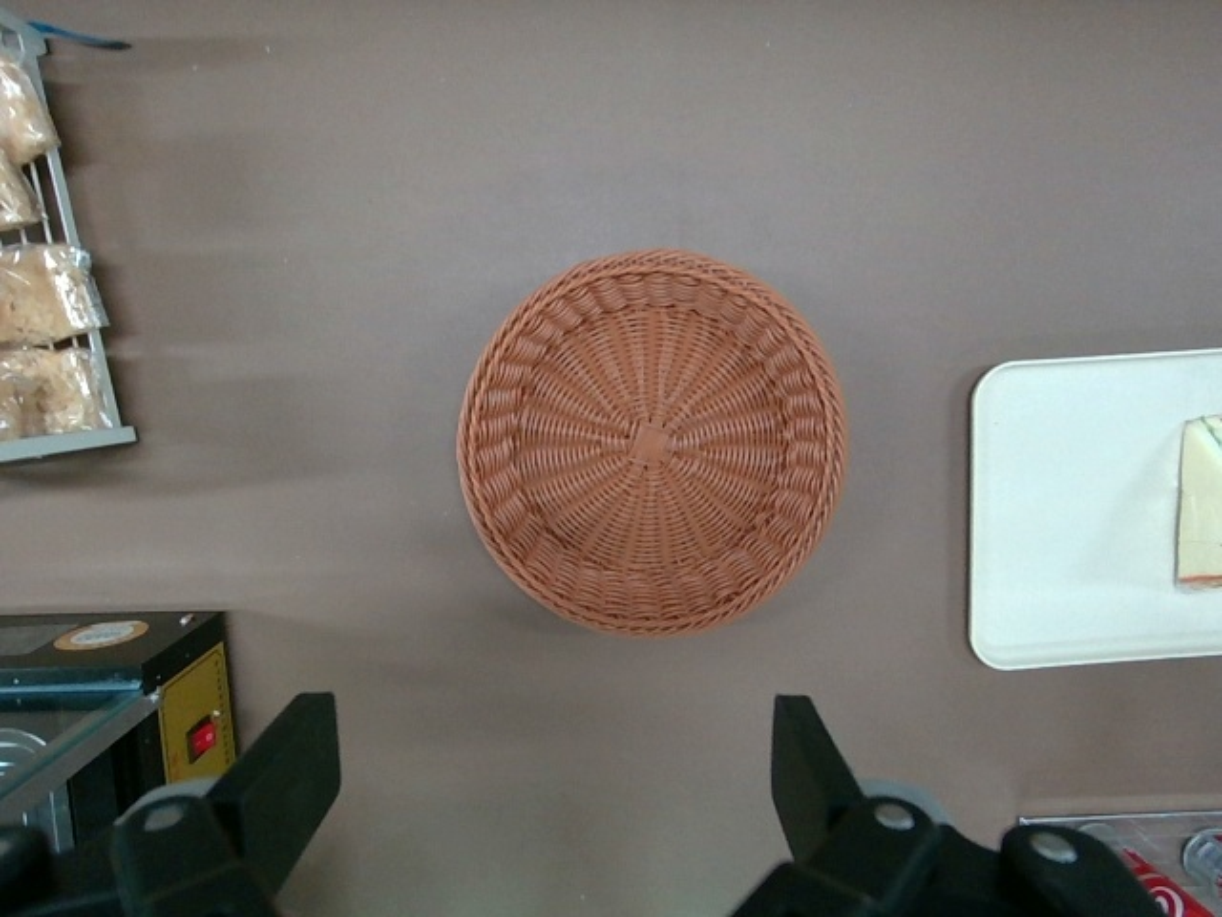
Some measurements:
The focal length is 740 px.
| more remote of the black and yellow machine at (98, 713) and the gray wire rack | the gray wire rack |
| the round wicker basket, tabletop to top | 5.9 centimetres |
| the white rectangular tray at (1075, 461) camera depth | 62.2 centimetres |
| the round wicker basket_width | 29.1 centimetres |
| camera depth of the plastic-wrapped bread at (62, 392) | 55.5 centimetres |
